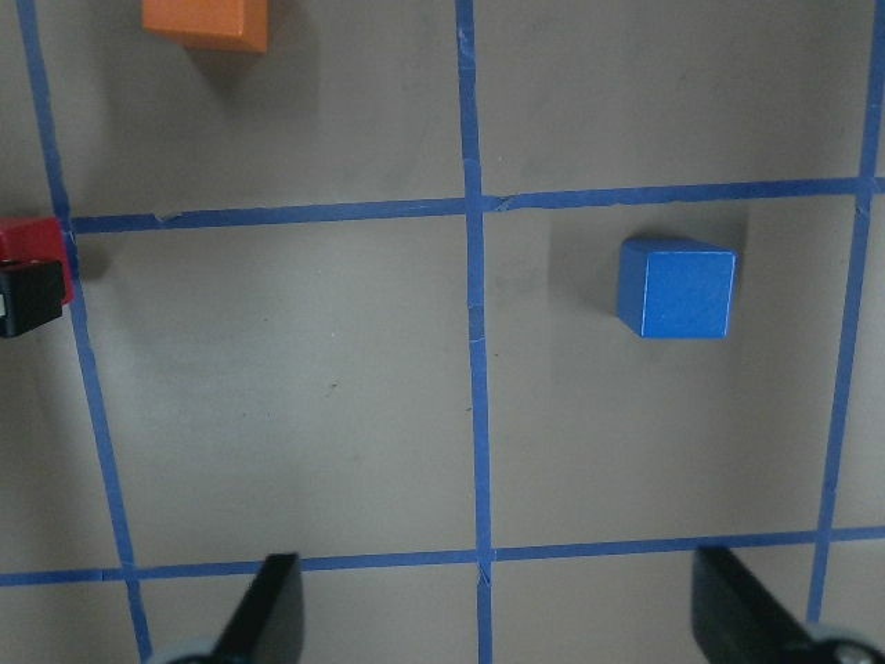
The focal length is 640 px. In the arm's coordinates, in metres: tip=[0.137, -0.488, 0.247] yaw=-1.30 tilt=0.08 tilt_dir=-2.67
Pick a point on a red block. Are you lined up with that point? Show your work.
Red block: at (25, 238)
Where the gripper would land: (458, 348)
Gap right in the picture ≈ -0.233 m
Gap up in the picture ≈ 0.076 m
Picture right, in the arm's axes = (cos(yaw), sin(yaw)) = (cos(-1.30), sin(-1.30)) = (0.267, -0.964)
Picture up, in the arm's axes = (-sin(yaw), cos(yaw)) = (0.964, 0.267)
Move = gap right × picture right + gap up × picture up = -0.233 × (0.267, -0.964) + 0.076 × (0.964, 0.267) = (0.011, 0.245) m
New position = tip + move = (0.137, -0.488) + (0.011, 0.245) = (0.148, -0.243) m
Distance to move = √(0.011² + 0.245²) = 0.245 m
Lined up (within 0.02 m)? 0.245 ≥ 0.02, so no
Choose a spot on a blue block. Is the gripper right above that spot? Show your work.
Blue block: at (678, 282)
Where the gripper would land: (458, 348)
Gap right in the picture ≈ 0.118 m
Gap up in the picture ≈ 0.045 m
Picture right, in the arm's axes = (cos(yaw), sin(yaw)) = (cos(-1.30), sin(-1.30)) = (0.267, -0.964)
Picture up, in the arm's axes = (-sin(yaw), cos(yaw)) = (0.964, 0.267)
Move = gap right × picture right + gap up × picture up = 0.118 × (0.267, -0.964) + 0.045 × (0.964, 0.267) = (0.075, -0.102) m
New position = tip + move = (0.137, -0.488) + (0.075, -0.102) = (0.212, -0.590) m
Distance to move = √(0.075² + (-0.102)²) = 0.127 m
Lined up (within 0.02 m)? 0.127 ≥ 0.02, so no
